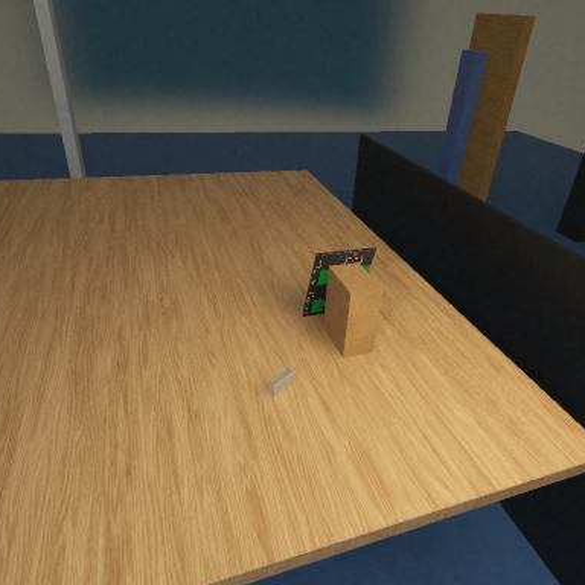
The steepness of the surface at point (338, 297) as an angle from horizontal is 90°.
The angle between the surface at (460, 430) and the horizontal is 0°.
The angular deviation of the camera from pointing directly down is 59°.
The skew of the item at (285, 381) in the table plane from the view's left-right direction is 49°.
